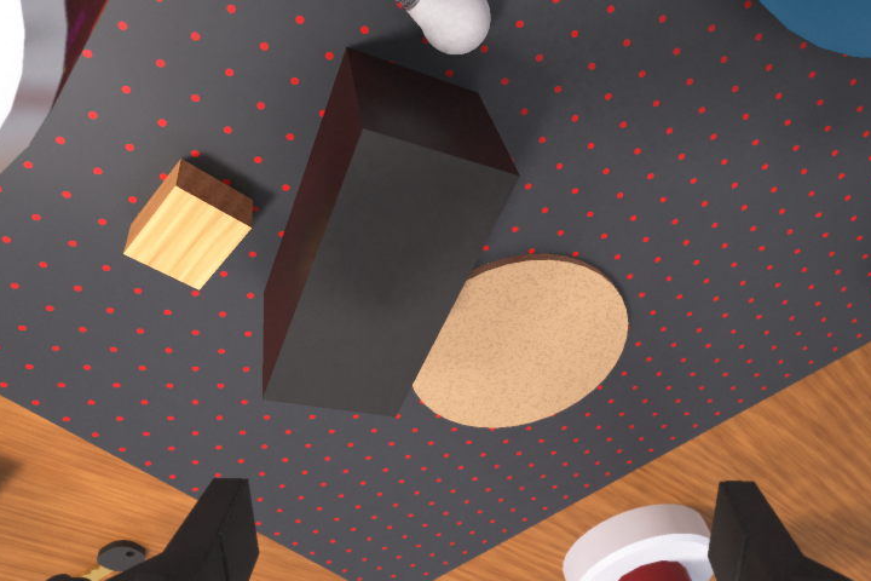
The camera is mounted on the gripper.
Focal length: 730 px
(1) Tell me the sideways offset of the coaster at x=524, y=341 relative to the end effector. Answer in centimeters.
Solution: Approximately 1.6 cm right.
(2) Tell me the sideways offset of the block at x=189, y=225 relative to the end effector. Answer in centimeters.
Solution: Approximately 8.8 cm left.
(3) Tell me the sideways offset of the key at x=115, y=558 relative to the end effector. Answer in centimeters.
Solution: Approximately 16.8 cm left.
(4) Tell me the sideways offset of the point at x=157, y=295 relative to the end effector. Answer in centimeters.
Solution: Approximately 11.2 cm left.
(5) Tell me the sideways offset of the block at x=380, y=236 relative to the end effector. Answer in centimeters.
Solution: Approximately 2.7 cm left.
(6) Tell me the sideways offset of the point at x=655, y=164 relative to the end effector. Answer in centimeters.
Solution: Approximately 6.1 cm right.
